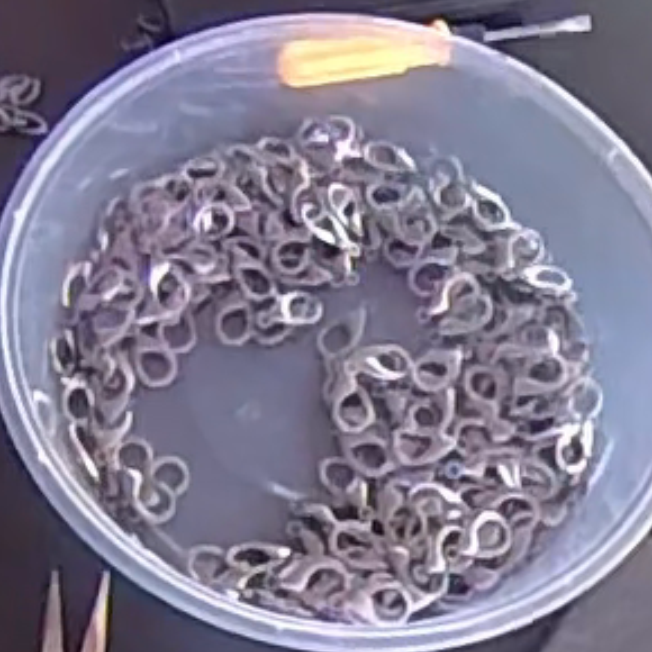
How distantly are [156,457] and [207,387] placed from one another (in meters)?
0.033

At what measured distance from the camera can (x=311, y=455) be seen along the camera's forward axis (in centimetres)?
46.9

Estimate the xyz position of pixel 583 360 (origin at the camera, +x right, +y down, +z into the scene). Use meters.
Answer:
(0.098, 0.013, 0.494)

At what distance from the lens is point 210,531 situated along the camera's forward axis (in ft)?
1.471

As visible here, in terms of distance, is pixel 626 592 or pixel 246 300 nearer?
pixel 626 592

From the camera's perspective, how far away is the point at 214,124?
52.2 cm

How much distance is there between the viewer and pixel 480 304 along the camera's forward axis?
499 mm

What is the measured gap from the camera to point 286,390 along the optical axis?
0.477 meters

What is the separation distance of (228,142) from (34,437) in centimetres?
16.7

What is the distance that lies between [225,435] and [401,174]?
13.1 cm

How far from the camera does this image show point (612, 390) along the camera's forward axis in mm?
489

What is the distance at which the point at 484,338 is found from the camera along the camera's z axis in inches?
19.40

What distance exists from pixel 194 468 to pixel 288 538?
44 millimetres

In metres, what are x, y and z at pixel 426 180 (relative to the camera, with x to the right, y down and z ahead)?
(0.040, -0.059, 0.520)

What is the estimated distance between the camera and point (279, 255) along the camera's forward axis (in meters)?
0.497

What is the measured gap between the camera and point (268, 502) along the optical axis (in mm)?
459

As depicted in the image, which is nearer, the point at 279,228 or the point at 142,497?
the point at 142,497

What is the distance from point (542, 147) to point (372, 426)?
0.416ft

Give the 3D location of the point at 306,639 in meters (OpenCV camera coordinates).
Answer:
(-0.006, 0.092, 0.380)

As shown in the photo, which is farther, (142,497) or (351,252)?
(351,252)

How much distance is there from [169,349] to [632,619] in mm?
188
